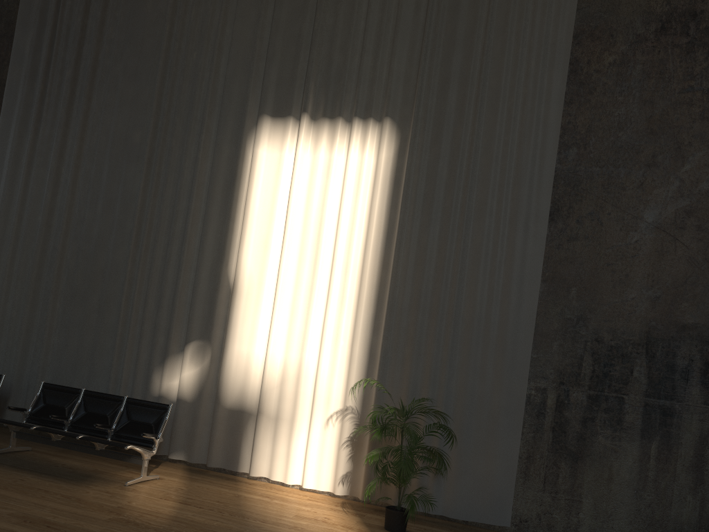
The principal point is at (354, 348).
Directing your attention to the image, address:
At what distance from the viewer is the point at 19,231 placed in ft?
27.9

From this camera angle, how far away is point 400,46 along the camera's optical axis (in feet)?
23.2

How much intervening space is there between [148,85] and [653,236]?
651 centimetres

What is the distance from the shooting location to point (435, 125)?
6926 millimetres

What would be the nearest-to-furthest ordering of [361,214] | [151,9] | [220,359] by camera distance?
1. [361,214]
2. [220,359]
3. [151,9]

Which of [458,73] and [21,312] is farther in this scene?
[21,312]

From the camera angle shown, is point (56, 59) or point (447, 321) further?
point (56, 59)

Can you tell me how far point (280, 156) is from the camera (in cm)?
743

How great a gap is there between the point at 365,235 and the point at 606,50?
10.7ft

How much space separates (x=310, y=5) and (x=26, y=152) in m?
4.42

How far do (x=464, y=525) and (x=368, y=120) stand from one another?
473cm

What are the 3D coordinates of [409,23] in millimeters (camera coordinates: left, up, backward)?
(-642, 3780, -7092)

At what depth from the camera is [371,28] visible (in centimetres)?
720

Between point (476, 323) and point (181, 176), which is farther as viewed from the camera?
point (181, 176)

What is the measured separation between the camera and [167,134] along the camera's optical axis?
26.1 ft

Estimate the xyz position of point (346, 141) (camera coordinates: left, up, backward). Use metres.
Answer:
(0.10, 2.47, -7.26)

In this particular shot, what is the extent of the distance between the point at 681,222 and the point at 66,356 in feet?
24.9

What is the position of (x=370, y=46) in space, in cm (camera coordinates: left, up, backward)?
(-19, 357, -719)

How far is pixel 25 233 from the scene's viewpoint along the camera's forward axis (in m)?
8.42

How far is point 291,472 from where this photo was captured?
708 centimetres

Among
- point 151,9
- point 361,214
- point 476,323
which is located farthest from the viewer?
point 151,9

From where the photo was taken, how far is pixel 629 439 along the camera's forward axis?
6.26 meters

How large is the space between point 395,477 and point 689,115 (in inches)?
190
